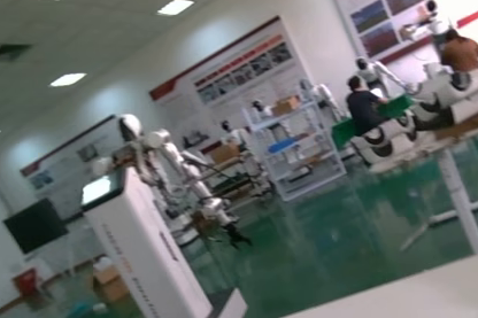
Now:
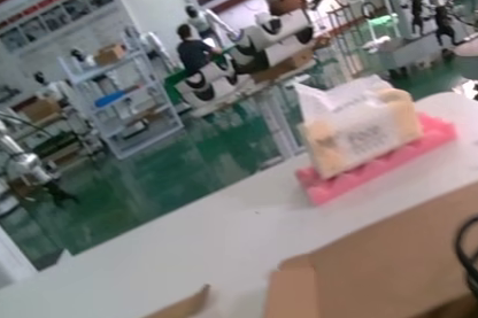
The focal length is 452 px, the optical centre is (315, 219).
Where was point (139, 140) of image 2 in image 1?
[303, 184]
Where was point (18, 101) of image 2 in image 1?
[206, 145]
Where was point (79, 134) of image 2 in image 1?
[252, 176]
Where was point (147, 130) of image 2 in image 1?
[311, 174]
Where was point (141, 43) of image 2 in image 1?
[314, 94]
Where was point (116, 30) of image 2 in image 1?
[292, 83]
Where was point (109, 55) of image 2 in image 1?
[285, 106]
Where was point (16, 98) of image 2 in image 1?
[205, 142]
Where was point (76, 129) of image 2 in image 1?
[250, 171]
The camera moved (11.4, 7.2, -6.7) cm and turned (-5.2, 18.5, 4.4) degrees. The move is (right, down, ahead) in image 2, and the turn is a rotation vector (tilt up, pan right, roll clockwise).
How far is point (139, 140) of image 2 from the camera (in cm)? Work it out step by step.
Match in image 1: (303, 184)
Lens distortion: small
With the camera's turn undone = (303, 184) rotated by (5.2, -18.5, -4.4) degrees = (145, 145)
Shift in x = 145 − 139 = 6 px, too small to triangulate
Depth by eye ≈ 563.7 cm
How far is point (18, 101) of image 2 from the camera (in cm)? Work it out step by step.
Match in image 1: (206, 145)
Lens distortion: small
With the camera's turn undone = (206, 145) rotated by (5.2, -18.5, -4.4) degrees = (19, 104)
Shift in y = 104 − 101 = 3 px, too small to triangulate
Depth by eye ≈ 581.5 cm
